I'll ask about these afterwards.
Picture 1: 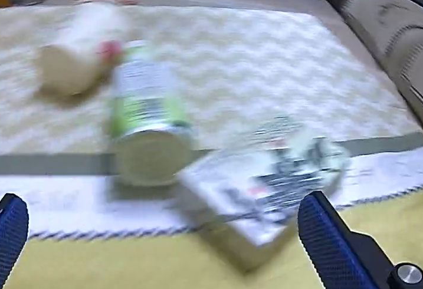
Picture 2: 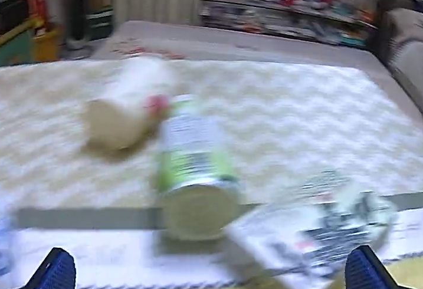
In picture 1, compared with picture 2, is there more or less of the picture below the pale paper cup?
more
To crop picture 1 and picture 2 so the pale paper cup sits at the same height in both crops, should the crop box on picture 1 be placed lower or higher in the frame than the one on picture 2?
higher
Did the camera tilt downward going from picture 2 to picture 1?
yes
